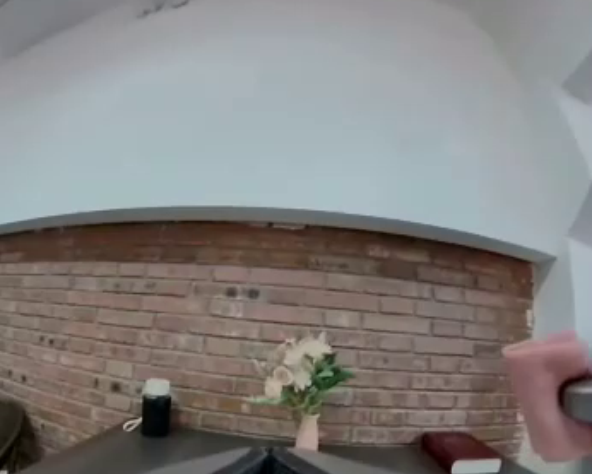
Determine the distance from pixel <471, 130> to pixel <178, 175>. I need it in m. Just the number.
1.039
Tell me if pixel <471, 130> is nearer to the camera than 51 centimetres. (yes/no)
No
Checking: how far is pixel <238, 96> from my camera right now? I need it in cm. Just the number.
91.2
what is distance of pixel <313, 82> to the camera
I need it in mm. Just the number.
943
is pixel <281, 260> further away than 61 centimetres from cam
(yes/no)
Yes
